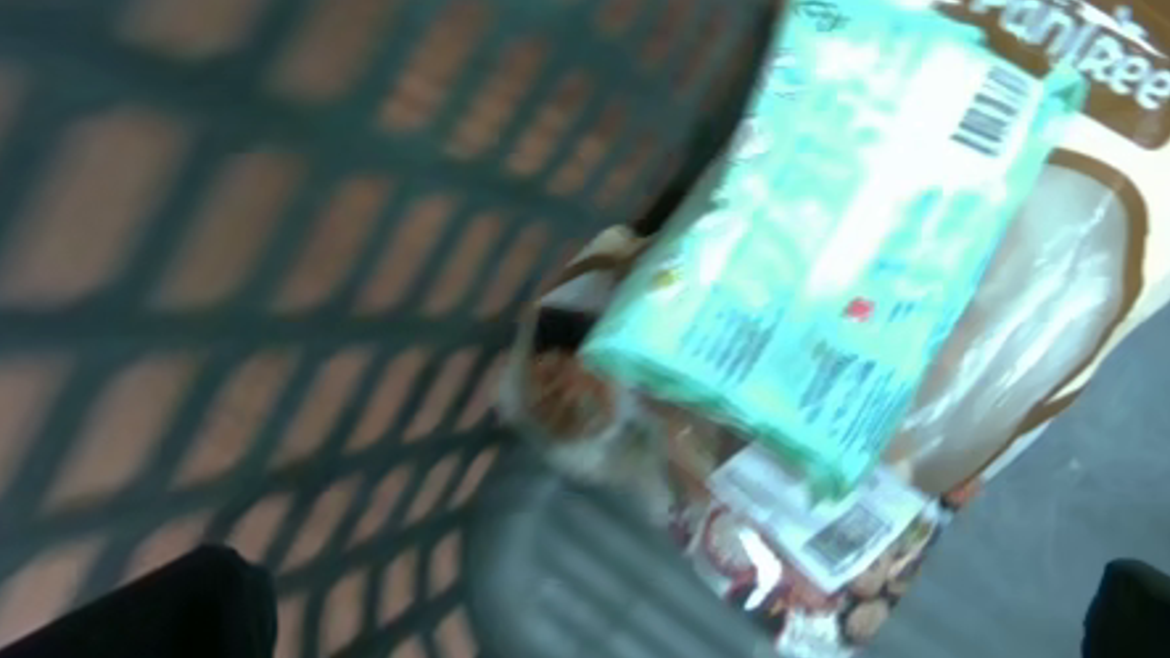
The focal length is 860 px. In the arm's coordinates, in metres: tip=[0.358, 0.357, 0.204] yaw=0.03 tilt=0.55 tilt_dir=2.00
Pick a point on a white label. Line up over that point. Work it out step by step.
White label: at (835, 532)
Where the gripper would land: (777, 455)
Gap right in the picture: about 0.012 m
Gap up in the picture: about -0.025 m
Picture right, in the arm's axes = (cos(yaw), sin(yaw)) = (cos(0.03), sin(0.03)) = (1.000, 0.030)
Picture up, in the arm's axes = (-sin(yaw), cos(yaw)) = (-0.030, 1.000)
Move = gap right * picture right + gap up * picture up = 0.012 * (1.000, 0.030) + (-0.025) * (-0.030, 1.000) = (0.013, -0.025) m
New position = tip + move = (0.358, 0.357) + (0.013, -0.025) = (0.371, 0.332) m
Distance to move = sqrt(0.013^2 + (-0.025)^2) = 0.028 m
Lined up before moving (within 0.02 m)? 0.028 >= 0.02, so no
